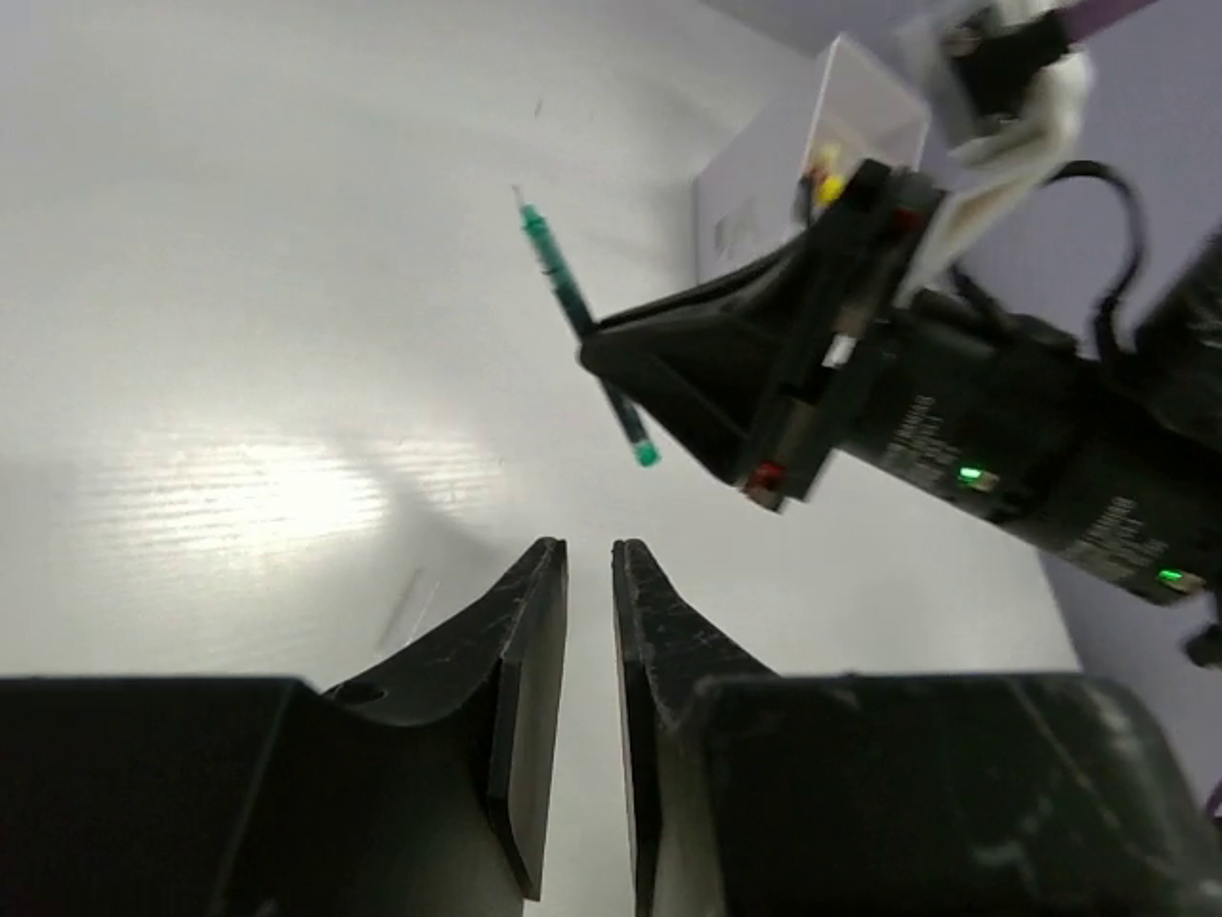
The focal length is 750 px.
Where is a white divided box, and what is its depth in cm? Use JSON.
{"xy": [850, 113], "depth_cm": 49.6}
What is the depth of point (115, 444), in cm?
26.5
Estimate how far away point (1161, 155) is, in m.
0.644
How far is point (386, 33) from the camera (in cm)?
41.5
